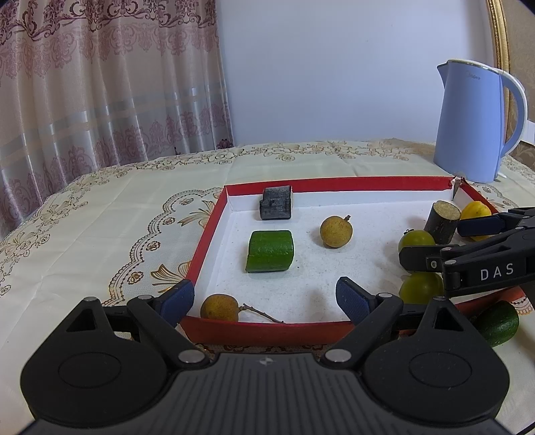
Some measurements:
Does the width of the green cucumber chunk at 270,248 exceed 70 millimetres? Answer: No
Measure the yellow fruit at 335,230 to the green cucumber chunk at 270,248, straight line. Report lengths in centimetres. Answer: 6.3 centimetres
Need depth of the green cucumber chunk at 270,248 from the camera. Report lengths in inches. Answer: 7.7 inches
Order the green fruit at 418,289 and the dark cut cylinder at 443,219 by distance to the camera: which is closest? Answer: The green fruit
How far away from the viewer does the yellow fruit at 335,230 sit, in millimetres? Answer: 216 millimetres
